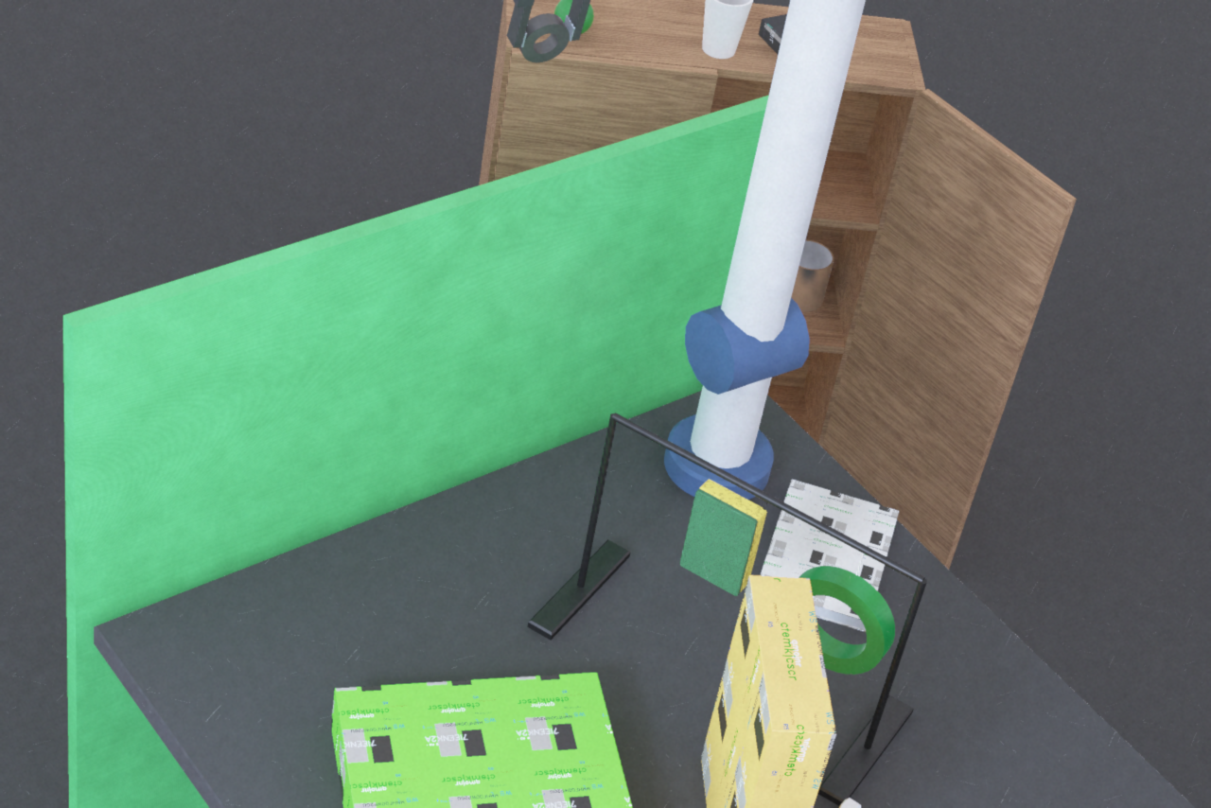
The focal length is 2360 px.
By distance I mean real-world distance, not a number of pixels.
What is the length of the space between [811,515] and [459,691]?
1.716ft

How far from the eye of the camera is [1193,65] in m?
4.997

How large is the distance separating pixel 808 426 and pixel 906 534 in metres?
1.245

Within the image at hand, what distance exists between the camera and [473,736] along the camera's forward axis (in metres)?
2.309

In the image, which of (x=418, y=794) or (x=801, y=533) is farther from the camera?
(x=801, y=533)

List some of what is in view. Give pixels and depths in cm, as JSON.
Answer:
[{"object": "book", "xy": [821, 549], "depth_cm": 263.4}, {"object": "sponge", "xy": [722, 537], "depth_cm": 235.6}]

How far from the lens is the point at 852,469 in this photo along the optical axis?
3.811m

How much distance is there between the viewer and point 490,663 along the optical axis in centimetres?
246.0

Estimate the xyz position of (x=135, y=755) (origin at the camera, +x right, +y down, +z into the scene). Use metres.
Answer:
(-0.526, 0.393, 2.640)

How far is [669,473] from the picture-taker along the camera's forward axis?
270.5cm

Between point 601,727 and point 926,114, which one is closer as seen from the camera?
point 601,727

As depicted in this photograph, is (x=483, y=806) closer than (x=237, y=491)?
Yes

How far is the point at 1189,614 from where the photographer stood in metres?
3.752

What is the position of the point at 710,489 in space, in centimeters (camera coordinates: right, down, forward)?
(10.5, 8.5, 234.6)

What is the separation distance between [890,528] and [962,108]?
2234 mm

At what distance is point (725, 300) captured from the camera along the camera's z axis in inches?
100.69

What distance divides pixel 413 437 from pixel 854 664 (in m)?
0.562

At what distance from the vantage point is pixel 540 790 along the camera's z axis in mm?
2271
